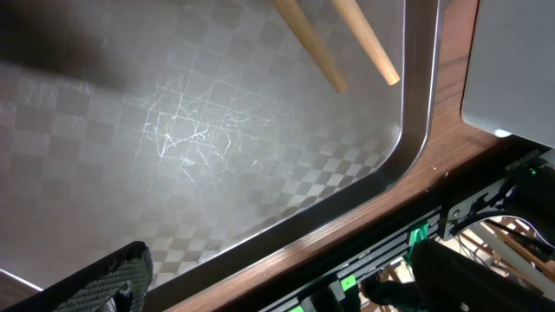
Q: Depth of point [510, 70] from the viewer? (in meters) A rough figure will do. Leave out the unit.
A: 0.19
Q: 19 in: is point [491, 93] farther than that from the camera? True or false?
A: false
